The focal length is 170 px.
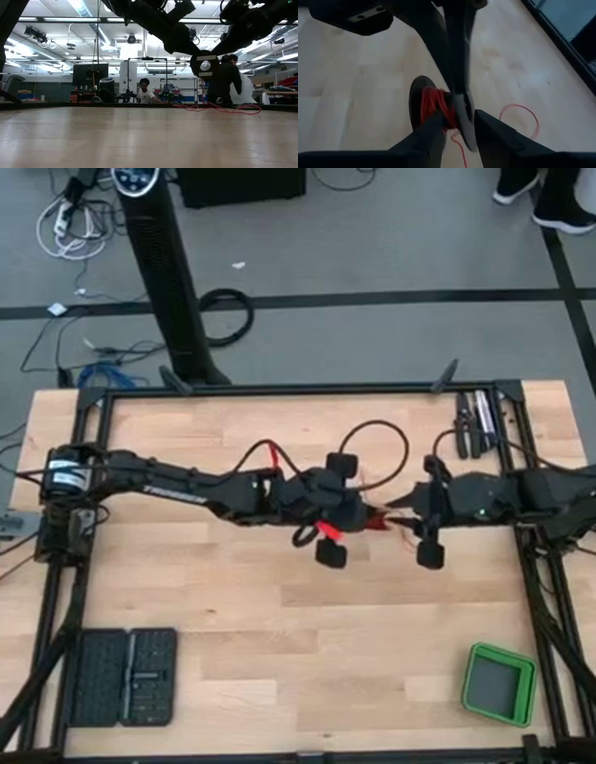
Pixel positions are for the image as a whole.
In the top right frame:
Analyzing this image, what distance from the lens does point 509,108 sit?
0.302 meters

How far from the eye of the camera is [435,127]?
7.7cm

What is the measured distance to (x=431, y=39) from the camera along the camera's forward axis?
0.120 m

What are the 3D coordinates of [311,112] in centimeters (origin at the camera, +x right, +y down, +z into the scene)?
(-20.3, 4.3, 24.4)

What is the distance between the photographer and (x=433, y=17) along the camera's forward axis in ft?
0.390

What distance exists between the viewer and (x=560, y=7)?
8.439 feet

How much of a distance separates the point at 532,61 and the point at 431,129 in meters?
0.384

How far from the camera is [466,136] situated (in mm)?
123

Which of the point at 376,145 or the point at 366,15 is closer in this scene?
the point at 366,15

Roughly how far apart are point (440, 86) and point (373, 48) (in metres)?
0.163

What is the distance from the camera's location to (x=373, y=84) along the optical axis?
0.290 meters

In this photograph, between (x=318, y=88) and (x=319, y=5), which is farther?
(x=318, y=88)

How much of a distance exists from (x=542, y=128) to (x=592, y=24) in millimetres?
808

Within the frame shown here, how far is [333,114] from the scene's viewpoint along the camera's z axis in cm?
24.7

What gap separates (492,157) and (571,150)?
0.275m

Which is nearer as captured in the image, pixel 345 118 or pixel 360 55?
pixel 345 118

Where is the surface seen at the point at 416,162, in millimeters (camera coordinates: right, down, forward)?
(-7, 19, 39)
